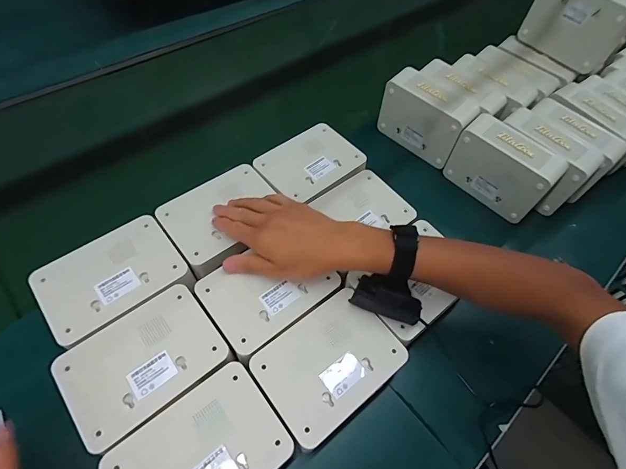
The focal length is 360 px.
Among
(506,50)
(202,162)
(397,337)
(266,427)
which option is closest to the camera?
(266,427)

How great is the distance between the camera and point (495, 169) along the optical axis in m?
0.493

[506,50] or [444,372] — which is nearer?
[444,372]

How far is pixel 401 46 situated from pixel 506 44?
1.217 feet

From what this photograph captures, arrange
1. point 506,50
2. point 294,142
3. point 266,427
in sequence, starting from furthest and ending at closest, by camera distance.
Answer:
point 506,50
point 294,142
point 266,427

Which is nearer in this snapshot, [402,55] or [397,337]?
[397,337]

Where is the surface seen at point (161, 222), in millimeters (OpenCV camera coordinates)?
(-183, -15, 446)

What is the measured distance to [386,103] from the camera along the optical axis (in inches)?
22.32

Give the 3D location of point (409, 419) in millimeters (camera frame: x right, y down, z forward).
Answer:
(106, 202, 392)

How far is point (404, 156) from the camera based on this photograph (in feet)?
2.121

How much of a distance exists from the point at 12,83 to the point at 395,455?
31.29 inches

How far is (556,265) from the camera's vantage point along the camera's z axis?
345mm

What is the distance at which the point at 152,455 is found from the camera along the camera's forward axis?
321 millimetres

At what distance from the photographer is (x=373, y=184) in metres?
0.494

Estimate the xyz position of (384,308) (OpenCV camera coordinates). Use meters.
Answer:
(0.075, 0.077, 0.374)

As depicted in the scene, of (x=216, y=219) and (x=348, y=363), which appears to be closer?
(x=348, y=363)

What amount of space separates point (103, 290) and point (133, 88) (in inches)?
19.33

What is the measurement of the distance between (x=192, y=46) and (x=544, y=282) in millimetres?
789

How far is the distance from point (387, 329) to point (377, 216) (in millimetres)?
148

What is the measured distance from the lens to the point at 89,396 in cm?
34.2

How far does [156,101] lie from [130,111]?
5.8 cm

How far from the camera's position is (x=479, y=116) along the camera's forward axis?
0.506 metres

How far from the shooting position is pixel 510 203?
50.7cm
